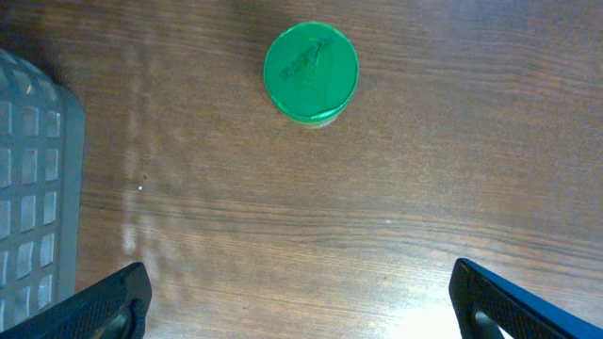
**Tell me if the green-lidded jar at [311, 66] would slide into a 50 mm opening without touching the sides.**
No.

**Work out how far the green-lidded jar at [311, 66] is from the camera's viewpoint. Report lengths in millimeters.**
210 mm.

